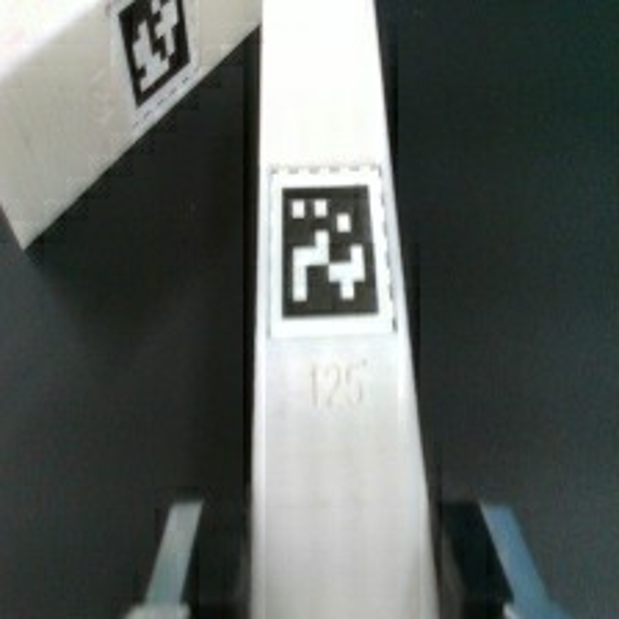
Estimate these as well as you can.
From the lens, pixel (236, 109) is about 14.8 cm away.
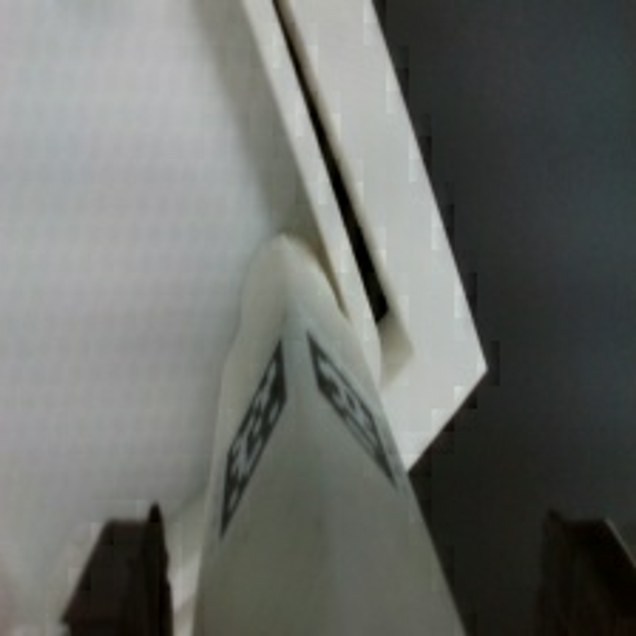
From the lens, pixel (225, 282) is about 16.2 cm away.
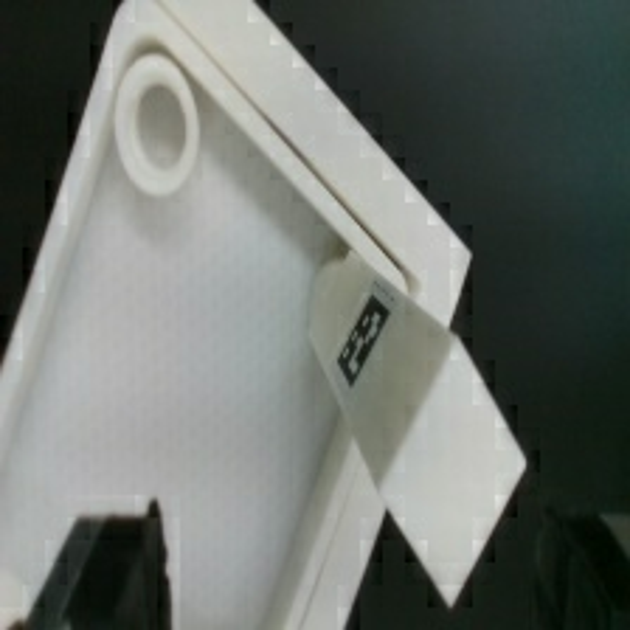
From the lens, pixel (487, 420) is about 11.9 cm away.
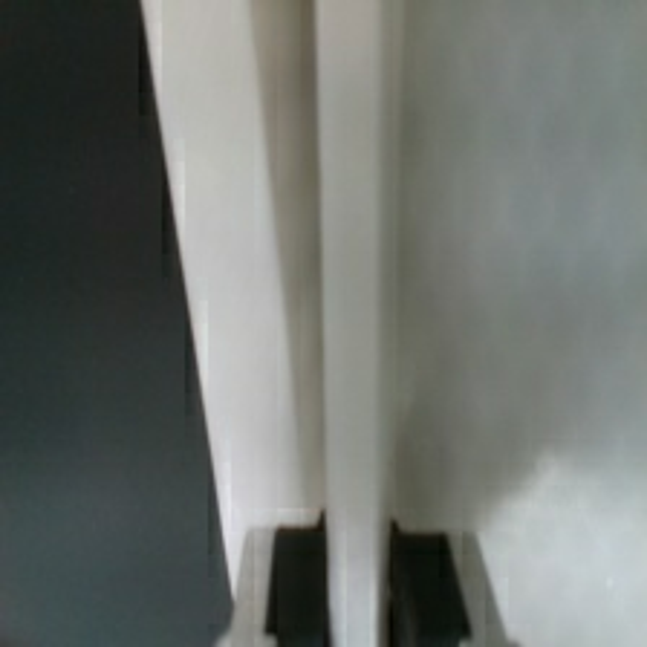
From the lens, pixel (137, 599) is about 16.1 cm away.
